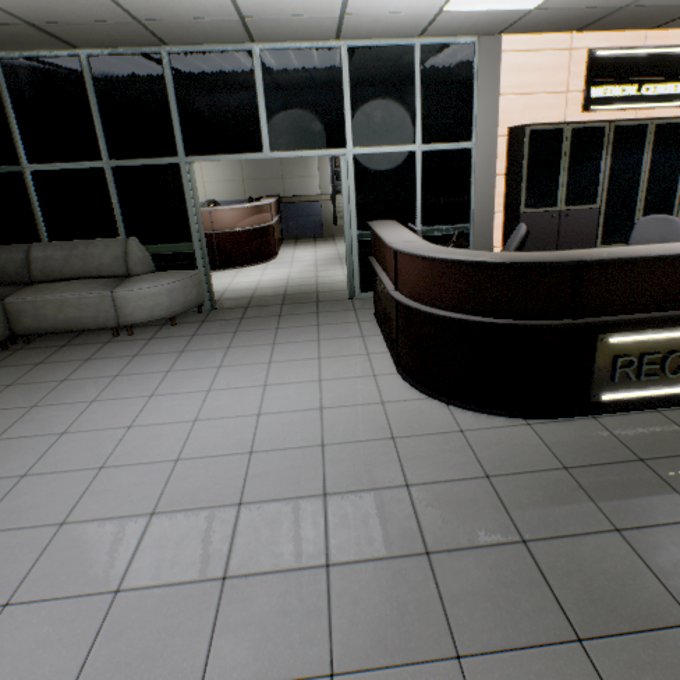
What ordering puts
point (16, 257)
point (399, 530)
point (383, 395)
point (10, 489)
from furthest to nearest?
point (16, 257), point (383, 395), point (10, 489), point (399, 530)

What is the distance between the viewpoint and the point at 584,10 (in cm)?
444

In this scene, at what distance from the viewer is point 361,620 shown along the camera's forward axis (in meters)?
2.00

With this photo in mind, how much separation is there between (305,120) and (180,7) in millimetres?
1938

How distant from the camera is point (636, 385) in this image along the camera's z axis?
3.21 metres

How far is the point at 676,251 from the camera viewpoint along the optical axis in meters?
2.84

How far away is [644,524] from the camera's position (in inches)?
92.0

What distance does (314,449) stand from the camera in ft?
10.4

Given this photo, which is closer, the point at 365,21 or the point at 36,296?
the point at 365,21

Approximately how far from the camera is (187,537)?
8.28 ft

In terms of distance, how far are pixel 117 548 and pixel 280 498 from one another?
88cm

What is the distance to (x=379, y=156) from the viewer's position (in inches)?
227

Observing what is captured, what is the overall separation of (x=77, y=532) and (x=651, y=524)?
10.2 feet

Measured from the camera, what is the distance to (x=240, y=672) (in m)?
1.86

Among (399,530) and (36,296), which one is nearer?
(399,530)

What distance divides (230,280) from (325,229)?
464cm

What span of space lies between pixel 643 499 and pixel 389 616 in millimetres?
1592

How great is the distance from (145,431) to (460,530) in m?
2.44

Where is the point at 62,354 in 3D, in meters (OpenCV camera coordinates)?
(-3.11, 0.14, 5.17)

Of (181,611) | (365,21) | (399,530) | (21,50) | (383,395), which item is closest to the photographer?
(181,611)

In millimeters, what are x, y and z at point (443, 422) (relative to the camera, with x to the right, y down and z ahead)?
(781, 606, 3345)

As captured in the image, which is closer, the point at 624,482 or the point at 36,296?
the point at 624,482

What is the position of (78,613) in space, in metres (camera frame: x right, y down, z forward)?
(-1.18, 1.23, 2.16)
